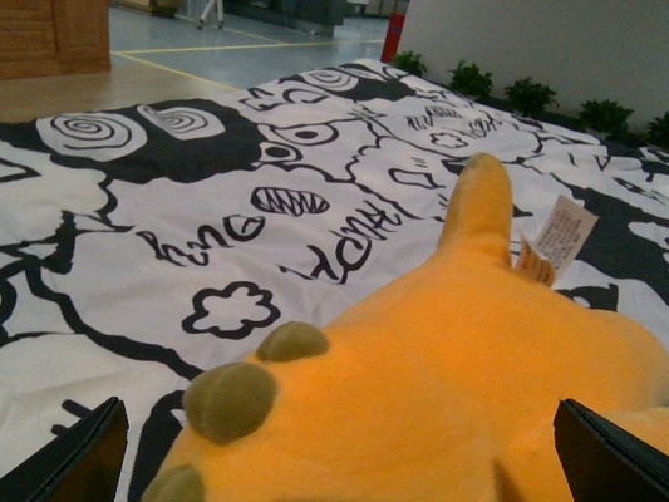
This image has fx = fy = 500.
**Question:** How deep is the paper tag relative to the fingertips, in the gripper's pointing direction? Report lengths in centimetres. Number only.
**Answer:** 13.6

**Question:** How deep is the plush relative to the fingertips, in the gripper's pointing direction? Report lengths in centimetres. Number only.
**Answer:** 2.6

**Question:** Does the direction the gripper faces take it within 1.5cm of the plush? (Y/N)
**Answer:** N

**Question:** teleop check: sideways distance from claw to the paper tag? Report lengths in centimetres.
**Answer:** 11.2 to the right

